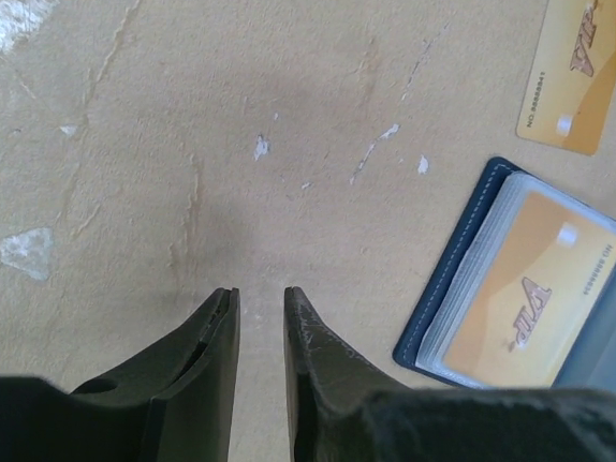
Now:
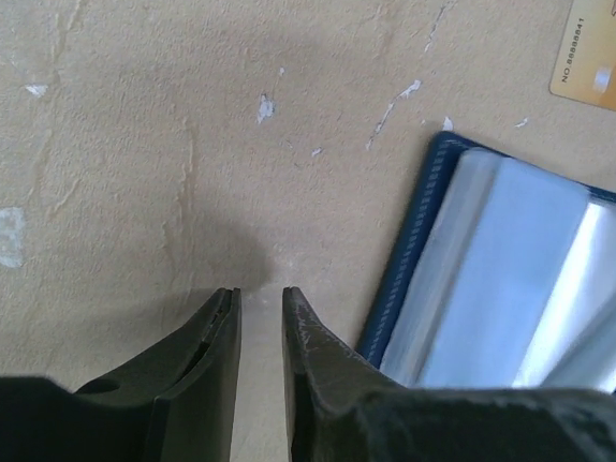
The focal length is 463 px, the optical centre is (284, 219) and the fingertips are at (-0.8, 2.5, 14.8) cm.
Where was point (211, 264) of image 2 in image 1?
[212, 282]
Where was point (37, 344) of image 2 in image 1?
[56, 348]
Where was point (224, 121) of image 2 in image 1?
[226, 158]
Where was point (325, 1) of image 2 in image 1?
[314, 58]
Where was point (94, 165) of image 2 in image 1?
[114, 193]
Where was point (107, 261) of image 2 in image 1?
[121, 276]
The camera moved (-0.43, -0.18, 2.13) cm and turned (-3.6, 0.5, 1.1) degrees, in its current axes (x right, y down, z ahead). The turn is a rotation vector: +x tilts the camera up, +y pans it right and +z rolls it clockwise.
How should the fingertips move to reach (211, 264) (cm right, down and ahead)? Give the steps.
Match in image 1: (212, 282)
Lens distortion: small
Without the rotation = (212, 282) rotated by (3.6, -0.5, -1.1) degrees = (209, 254)
Parallax in y = 254 - 264 = -10 px
Pixels from centre = 254 - 219 = 35 px
Depth = (focal length × move down - pixels from centre × move ahead) / parallax = (463 × (-0.18) - 35 × 2.13) / (-10) = (-83.34 - 74.55) / (-10) = -157.89 / (-10) = 15.8 cm
Right of the camera = (x - centre x) × depth / focal length = (211 - 284) × 15.8 / 463 = -2.5 cm
Down from the camera = (y - centre y) × depth / focal length = (264 - 219) × 15.8 / 463 = 1.5 cm
Offset = (right, down, depth) - fingertips = (-2.5, 1.5, 15.8) - (-0.8, 2.5, 14.8) = (-1.7, -1.0, 1.0) cm
Between the fingers? maybe
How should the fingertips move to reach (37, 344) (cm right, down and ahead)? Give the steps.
Match in image 1: (56, 348)
Lens distortion: small
Without the rotation = (56, 348) rotated by (3.6, -0.5, -1.1) degrees = (57, 322)
Parallax in y = 322 - 344 = -22 px
Pixels from centre = 322 - 219 = 103 px
Depth = (focal length × move down - pixels from centre × move ahead) / parallax = (463 × (-0.18) - 103 × 2.13) / (-22) = (-83.34 - 219.39) / (-22) = -302.73 / (-22) = 13.8 cm
Right of the camera = (x - centre x) × depth / focal length = (37 - 284) × 13.8 / 463 = -7.4 cm
Down from the camera = (y - centre y) × depth / focal length = (344 - 219) × 13.8 / 463 = 3.7 cm
Offset = (right, down, depth) - fingertips = (-7.4, 3.7, 13.8) - (-0.8, 2.5, 14.8) = (-6.6, 1.2, -1.0) cm
Between the fingers? no
